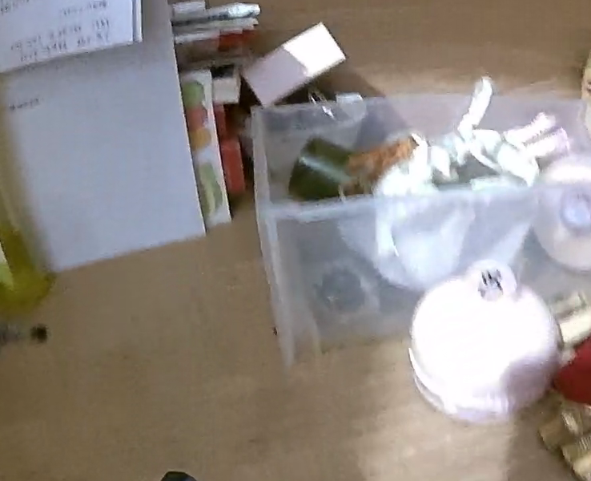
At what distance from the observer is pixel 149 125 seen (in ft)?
0.983

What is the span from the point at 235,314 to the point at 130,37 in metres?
0.156

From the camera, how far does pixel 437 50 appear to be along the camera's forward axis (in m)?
0.431

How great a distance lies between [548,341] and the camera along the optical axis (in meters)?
0.165

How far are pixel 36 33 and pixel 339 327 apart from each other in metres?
0.230

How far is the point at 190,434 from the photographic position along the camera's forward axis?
191 millimetres

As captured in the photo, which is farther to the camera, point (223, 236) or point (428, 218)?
point (223, 236)

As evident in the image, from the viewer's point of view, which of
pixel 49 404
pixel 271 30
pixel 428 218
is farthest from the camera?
pixel 271 30

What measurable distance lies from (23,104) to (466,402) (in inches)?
12.03

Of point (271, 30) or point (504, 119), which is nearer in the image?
point (504, 119)

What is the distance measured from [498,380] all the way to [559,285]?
0.091 meters

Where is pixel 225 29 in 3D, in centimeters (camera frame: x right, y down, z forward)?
(-4.9, -13.5, 29.4)

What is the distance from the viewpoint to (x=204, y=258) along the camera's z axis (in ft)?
1.024

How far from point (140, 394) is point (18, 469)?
0.235 ft

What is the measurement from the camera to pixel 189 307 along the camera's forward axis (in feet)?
0.880

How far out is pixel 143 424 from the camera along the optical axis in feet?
0.652

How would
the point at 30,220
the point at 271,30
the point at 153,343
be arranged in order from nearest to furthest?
the point at 153,343 < the point at 30,220 < the point at 271,30

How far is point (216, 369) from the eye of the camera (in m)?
0.223

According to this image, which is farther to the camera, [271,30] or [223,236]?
[271,30]

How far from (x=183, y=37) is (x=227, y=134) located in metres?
0.078

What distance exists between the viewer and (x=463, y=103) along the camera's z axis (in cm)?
32.2

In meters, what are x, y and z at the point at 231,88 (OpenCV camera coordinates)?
(-0.046, -0.103, 0.321)

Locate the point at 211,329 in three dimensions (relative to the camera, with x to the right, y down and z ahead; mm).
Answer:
(-44, 44, 249)
